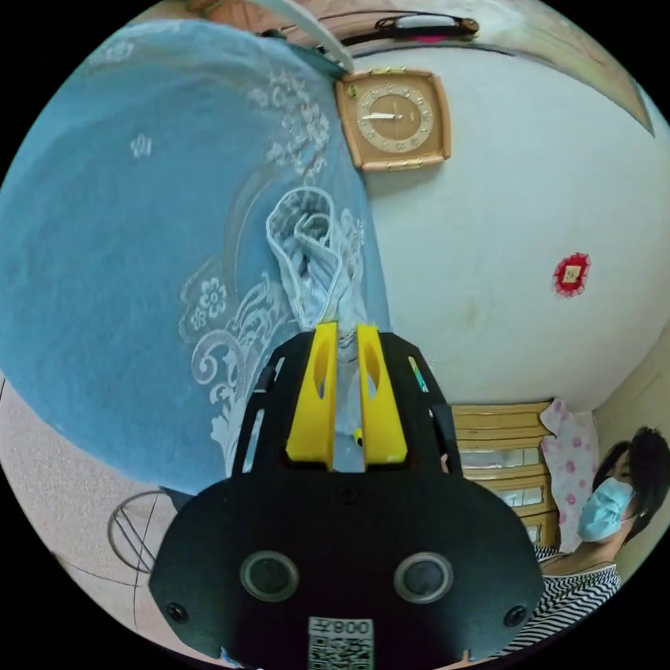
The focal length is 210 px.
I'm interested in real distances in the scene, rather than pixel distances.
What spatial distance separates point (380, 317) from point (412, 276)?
31.2 cm

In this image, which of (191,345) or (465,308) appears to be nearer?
(191,345)

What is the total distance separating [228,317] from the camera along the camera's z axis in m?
0.26

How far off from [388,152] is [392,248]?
49.4 centimetres

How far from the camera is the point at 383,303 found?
3.886 feet

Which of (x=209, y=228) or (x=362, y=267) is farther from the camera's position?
(x=362, y=267)

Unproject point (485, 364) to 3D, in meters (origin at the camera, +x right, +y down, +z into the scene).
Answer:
(1.257, 0.250, 1.499)

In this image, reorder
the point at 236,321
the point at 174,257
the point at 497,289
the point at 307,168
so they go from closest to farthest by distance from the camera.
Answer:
the point at 174,257 → the point at 236,321 → the point at 307,168 → the point at 497,289

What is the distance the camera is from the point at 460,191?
2.351 ft

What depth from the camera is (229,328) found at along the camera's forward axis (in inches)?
10.36

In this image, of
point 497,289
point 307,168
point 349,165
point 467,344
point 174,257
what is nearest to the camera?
point 174,257

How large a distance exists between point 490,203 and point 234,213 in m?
1.05

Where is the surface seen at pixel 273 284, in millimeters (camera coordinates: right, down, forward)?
(-102, -83, 341)

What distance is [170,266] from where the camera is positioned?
0.587 feet

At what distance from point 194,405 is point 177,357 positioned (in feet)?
0.20

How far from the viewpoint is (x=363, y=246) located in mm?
807

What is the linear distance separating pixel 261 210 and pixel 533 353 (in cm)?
199.9

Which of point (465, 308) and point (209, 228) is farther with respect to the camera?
point (465, 308)

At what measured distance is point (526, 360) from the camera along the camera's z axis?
1.33 metres

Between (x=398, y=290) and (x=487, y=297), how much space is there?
1.832ft

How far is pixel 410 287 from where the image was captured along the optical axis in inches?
46.69

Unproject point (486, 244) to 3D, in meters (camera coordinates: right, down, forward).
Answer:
(0.763, -0.462, 0.851)

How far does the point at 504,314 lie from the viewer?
1.11 meters
